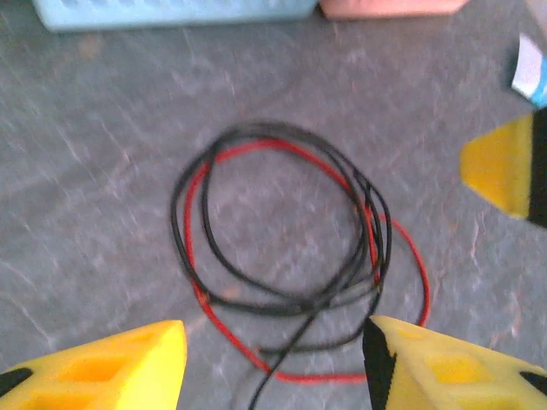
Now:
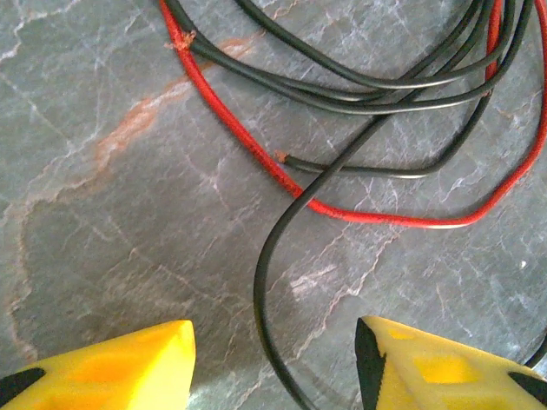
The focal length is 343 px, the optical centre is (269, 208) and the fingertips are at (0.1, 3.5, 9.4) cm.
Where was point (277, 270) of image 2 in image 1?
out of view
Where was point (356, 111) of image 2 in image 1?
[298, 313]
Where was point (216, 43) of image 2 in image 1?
[219, 293]
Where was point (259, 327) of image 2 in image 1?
out of view
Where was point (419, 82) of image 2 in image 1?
[336, 289]
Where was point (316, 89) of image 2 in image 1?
[274, 307]
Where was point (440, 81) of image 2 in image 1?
[350, 286]
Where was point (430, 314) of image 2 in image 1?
out of view
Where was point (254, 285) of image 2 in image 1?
out of view
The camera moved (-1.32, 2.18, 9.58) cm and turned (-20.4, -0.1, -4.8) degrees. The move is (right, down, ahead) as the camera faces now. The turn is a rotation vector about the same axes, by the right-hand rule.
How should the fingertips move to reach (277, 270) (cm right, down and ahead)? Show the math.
In image 1: out of view, so can't triangulate
Depth ~ 10.5 cm
Right of the camera = (x - centre x) * depth / focal length = (277 - 269) * 10.5 / 343 = 0.2 cm
Down from the camera = (y - centre y) * depth / focal length = (270 - 208) * 10.5 / 343 = 1.9 cm
Offset = (right, down, depth) - fingertips = (0.2, 1.9, 10.5) - (0.1, 3.5, 9.4) = (0.1, -1.6, 1.1) cm
If I closed now, would that point be between the fingertips? no
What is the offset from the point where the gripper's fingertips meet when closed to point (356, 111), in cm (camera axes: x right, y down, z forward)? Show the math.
In image 1: (298, 313)
Lens distortion: small
Without the rotation = (298, 313) rotated by (20.4, 0.1, 4.8) degrees = (294, 190)
Parallax in y = 190 - 111 = 79 px
Pixels from centre = 190 - 208 = -18 px
Depth = (focal length * move down - pixels from centre * move ahead) / parallax = (343 * 2.18 - (-18) * 9.58) / 79 = (747.74 - (-172.44)) / 79 = 920.18 / 79 = 11.6 cm
Right of the camera = (x - centre x) * depth / focal length = (356 - 269) * 11.6 / 343 = 2.9 cm
Down from the camera = (y - centre y) * depth / focal length = (111 - 208) * 11.6 / 343 = -3.3 cm
Offset = (right, down, depth) - fingertips = (2.9, -3.3, 11.6) - (0.1, 3.5, 9.4) = (2.8, -6.8, 2.2) cm
If I closed now, would that point be between the fingertips? no
